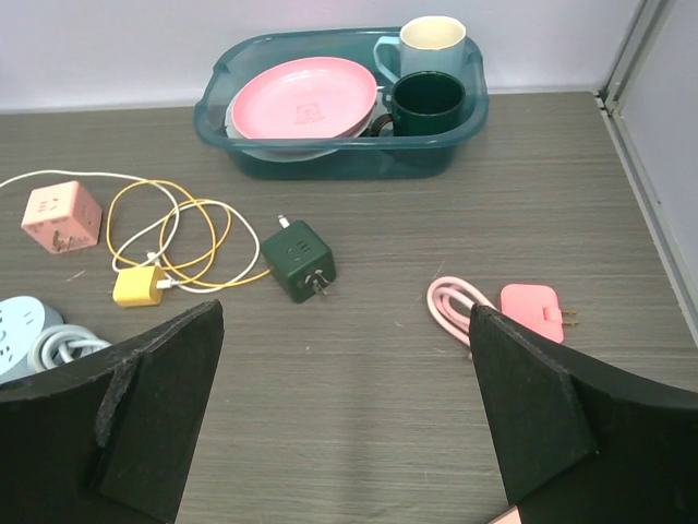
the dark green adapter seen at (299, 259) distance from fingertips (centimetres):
28.1
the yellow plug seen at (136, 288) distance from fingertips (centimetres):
38.6
